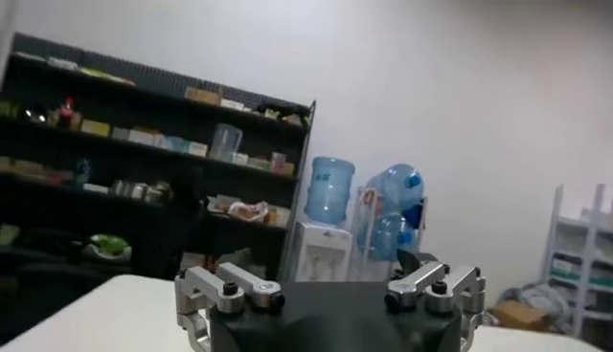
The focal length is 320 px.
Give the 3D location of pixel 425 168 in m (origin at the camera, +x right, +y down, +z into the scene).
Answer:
(0.872, -0.076, 2.357)

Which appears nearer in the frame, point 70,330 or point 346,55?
point 70,330

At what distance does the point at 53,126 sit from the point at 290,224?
1.401 meters

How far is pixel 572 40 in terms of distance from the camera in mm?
2621

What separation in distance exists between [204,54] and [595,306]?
3.333 meters

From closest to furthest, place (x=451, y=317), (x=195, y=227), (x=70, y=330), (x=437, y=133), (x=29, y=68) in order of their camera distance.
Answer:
(x=451, y=317) < (x=70, y=330) < (x=195, y=227) < (x=29, y=68) < (x=437, y=133)

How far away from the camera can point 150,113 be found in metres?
1.991

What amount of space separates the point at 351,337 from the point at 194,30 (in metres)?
2.347

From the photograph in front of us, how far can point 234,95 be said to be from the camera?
6.882ft

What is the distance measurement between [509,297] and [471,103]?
1.537 metres

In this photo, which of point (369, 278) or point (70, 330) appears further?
point (369, 278)

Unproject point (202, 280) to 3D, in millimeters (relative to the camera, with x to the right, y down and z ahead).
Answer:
(-59, 56, 172)

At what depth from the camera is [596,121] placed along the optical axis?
8.697ft

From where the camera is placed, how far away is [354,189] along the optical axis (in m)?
2.249

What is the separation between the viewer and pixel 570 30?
2619 mm

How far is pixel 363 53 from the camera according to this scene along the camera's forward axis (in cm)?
228.6

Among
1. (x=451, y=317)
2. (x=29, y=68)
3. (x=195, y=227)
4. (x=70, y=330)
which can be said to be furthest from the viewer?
(x=29, y=68)

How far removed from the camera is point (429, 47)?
7.815 ft

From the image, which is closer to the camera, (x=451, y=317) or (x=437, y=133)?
(x=451, y=317)

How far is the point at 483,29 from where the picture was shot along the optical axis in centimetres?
246.9

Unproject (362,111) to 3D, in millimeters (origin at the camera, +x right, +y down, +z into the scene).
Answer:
(383, -488, 2276)

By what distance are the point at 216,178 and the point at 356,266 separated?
1.062m

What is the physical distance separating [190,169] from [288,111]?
76.8 centimetres
